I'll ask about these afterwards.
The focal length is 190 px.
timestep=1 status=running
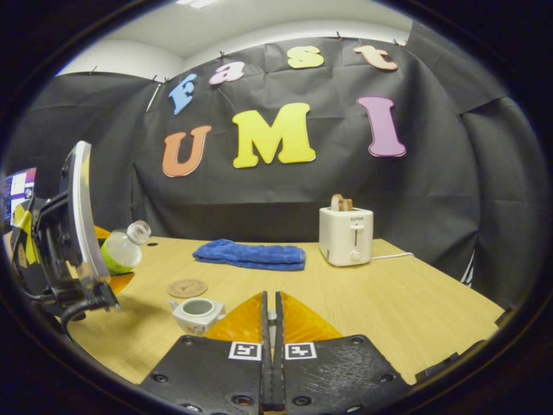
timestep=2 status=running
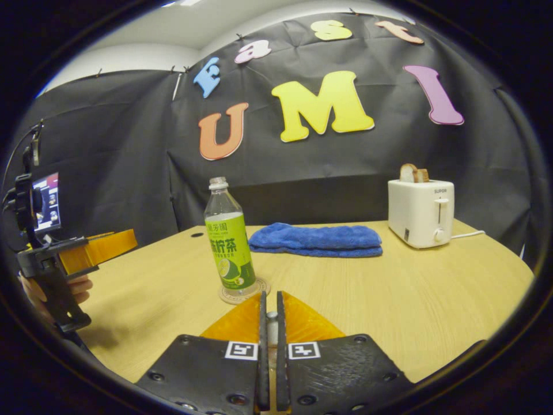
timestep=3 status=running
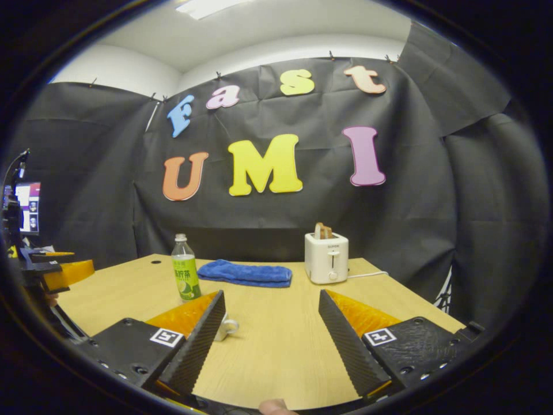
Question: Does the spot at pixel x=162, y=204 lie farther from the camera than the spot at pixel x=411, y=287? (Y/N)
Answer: Y

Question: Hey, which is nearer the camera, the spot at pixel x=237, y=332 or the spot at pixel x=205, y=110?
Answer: the spot at pixel x=237, y=332

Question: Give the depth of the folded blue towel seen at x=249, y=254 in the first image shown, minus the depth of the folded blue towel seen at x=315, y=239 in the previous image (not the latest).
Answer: 8.1 centimetres

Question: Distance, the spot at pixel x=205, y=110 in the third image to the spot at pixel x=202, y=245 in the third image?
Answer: 103.6 centimetres

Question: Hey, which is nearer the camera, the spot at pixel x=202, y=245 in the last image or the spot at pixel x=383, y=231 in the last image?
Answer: the spot at pixel x=383, y=231 in the last image

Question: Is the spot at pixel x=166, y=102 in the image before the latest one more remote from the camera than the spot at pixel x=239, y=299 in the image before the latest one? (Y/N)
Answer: Y

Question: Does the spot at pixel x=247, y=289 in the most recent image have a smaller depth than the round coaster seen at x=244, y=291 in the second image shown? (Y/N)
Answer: N

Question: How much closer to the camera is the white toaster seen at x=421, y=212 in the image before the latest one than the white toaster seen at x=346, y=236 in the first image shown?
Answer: 13.8 centimetres

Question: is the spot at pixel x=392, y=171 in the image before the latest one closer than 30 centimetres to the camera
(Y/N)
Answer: N

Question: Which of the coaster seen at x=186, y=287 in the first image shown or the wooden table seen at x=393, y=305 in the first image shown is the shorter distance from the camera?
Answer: the wooden table

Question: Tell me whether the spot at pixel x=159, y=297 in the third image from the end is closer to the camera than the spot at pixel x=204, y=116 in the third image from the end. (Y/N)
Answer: Y

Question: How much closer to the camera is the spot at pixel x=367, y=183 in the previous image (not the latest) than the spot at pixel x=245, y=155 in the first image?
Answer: 22.8 centimetres

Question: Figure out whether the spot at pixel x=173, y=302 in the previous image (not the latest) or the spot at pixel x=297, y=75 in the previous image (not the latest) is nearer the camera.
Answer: the spot at pixel x=173, y=302 in the previous image (not the latest)

